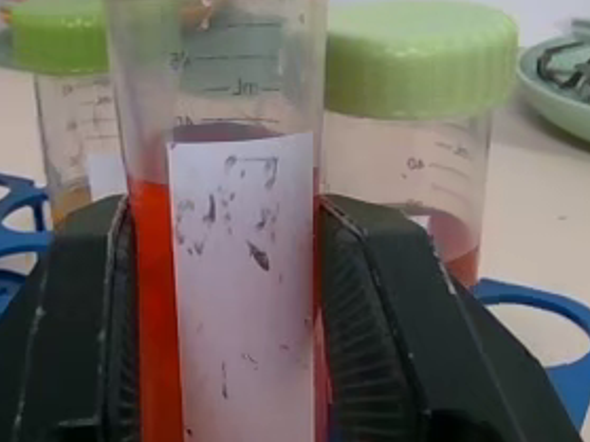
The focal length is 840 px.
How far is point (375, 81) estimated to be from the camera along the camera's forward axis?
0.122 meters

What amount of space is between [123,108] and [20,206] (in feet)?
0.579

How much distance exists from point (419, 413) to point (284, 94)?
0.136 feet

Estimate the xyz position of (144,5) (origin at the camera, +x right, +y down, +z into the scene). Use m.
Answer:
(-0.017, -0.024, 0.091)

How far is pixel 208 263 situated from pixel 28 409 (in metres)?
0.037

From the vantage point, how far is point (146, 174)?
98 mm

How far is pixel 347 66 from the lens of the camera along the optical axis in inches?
4.88

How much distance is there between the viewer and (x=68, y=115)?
6.47 inches

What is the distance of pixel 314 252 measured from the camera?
0.107 metres

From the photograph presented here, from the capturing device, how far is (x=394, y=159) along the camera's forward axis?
0.129m

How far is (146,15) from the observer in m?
0.092

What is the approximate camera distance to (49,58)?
157 mm

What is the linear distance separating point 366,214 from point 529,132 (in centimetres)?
37.7

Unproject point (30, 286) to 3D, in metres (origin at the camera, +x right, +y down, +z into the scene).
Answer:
(-0.026, 0.007, 0.080)

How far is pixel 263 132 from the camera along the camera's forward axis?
0.312 ft

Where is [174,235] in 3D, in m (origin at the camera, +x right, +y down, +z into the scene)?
(-0.014, 0.002, 0.098)

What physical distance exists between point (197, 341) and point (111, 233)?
1.8 cm

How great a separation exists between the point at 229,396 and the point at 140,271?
19 mm
